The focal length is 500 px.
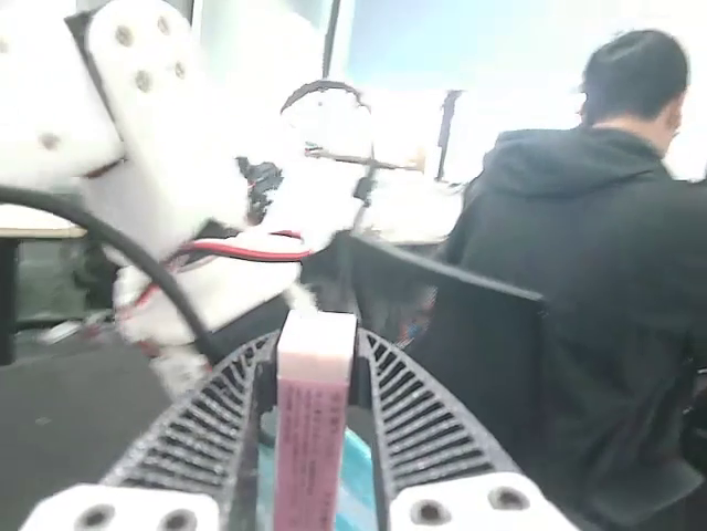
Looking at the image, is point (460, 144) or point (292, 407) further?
point (460, 144)

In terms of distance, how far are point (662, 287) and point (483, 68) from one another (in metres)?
2.210

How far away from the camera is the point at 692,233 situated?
577mm

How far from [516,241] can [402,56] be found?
2.367 meters

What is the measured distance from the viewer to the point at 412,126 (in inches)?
111.61

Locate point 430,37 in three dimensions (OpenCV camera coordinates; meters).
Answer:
(0.445, -1.188, 2.702)

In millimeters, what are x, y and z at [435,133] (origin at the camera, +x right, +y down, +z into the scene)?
(481, -681, 2729)

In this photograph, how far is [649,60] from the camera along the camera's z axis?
0.735 meters

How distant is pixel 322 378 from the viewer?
12.0 centimetres

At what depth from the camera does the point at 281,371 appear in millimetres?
120

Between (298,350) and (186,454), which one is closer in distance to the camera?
(186,454)

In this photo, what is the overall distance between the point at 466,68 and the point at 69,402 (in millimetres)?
2543

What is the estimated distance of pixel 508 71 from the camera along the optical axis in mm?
2460

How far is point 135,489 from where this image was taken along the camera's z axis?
7.6cm

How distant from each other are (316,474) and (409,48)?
2.951 m

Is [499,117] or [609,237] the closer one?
[609,237]

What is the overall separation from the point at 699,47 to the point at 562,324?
1871mm

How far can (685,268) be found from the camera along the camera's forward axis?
581 millimetres

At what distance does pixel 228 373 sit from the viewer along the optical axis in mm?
112

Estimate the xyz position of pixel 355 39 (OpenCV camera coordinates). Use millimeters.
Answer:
(46, -1314, 3016)

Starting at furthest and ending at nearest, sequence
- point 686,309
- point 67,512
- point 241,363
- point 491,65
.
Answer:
point 491,65 → point 686,309 → point 241,363 → point 67,512

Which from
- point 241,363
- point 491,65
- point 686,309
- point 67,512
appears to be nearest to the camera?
point 67,512

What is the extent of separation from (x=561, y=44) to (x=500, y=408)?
6.874 ft
